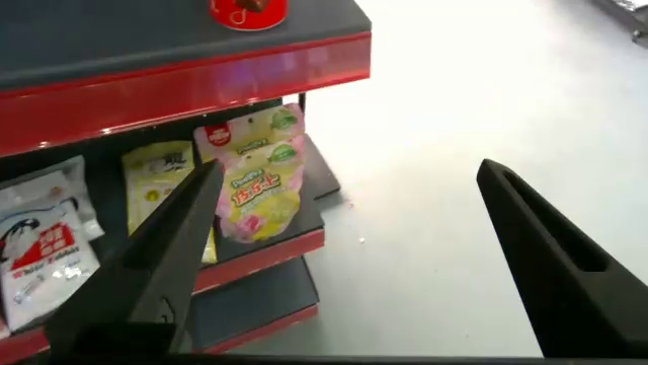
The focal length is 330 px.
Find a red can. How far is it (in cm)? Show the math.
Position in the image: (241, 14)
Endpoints: (213, 15), (287, 15)
Span in pixels = 287 - 213 = 74 px
Physical span ≈ 5.9 cm
Depth = focal length × physical span / span in pixels = 330 × 5.9 / 74 = 26.3 cm
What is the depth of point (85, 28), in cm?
25.1
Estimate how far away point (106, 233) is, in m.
0.589
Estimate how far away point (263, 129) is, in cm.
52.7
